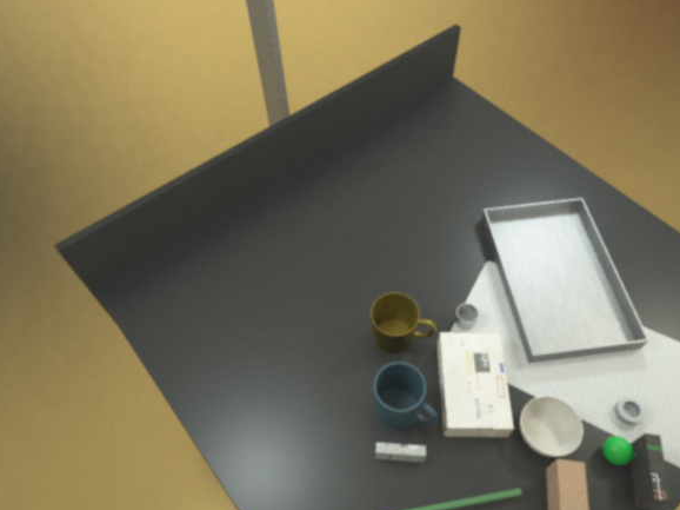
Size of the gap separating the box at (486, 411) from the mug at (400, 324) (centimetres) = 0.8 cm
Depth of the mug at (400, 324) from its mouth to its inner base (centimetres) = 9.7 cm
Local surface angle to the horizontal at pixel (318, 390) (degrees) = 0 deg
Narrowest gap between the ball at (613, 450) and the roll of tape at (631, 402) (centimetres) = 4.2 cm
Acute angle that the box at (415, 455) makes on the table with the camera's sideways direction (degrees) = 5 deg
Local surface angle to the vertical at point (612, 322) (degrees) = 90 deg
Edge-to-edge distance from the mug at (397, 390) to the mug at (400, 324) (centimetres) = 6.0 cm
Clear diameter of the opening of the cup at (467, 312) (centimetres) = 4.2 cm
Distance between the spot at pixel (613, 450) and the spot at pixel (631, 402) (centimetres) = 12.3 cm
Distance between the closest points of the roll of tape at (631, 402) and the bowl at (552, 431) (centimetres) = 9.2 cm
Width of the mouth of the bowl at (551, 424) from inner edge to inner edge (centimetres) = 10.7 cm
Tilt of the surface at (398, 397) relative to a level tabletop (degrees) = 0 deg
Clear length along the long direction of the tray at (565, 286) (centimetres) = 36.6 cm
